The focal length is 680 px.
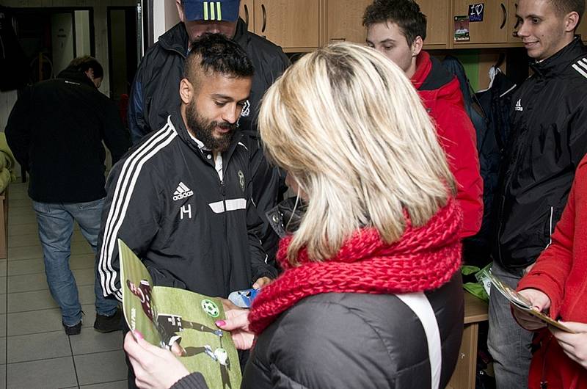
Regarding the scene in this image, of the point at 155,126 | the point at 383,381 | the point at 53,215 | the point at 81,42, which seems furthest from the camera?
the point at 81,42

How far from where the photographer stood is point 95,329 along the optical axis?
4.52 m

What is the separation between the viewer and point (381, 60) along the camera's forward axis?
1.24m

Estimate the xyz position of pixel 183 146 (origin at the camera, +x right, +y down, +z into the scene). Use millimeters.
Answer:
(-358, -156, 2193)

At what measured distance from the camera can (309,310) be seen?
1121 mm

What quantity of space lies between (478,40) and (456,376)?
204 cm

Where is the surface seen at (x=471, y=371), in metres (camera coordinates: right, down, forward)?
(0.86, 0.85, 3.25)

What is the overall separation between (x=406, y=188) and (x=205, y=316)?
0.69 meters

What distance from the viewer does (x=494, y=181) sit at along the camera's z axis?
3.68 metres

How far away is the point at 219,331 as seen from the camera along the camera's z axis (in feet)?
5.38

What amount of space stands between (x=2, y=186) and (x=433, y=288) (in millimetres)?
5884

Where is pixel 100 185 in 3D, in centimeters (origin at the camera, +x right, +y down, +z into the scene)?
(-123, -6, 430)

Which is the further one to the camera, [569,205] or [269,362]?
[569,205]

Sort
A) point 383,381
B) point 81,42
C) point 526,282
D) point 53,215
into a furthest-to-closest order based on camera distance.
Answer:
1. point 81,42
2. point 53,215
3. point 526,282
4. point 383,381

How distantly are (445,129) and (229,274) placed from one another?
1100mm

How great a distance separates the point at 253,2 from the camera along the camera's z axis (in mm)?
3512

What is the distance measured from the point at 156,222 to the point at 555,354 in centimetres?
122

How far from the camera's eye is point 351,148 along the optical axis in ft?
3.81

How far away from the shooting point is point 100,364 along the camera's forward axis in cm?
400

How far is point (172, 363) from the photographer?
132 centimetres

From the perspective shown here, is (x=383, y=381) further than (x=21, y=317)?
No

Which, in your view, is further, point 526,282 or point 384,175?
point 526,282

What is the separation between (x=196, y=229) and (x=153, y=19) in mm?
1897
